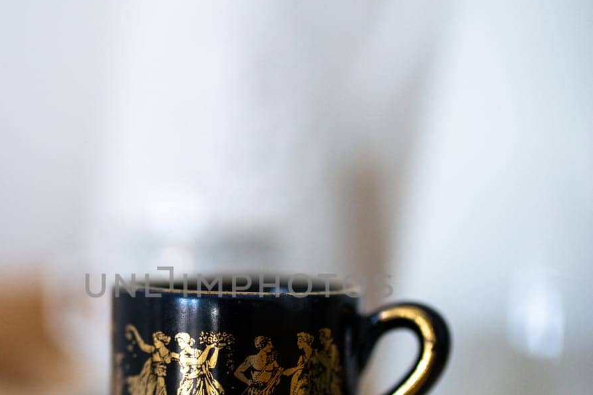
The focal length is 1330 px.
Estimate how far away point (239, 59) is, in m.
0.50
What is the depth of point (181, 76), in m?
0.51
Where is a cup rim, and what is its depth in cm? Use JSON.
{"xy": [238, 287], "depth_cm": 35.4}
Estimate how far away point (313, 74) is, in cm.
51.8
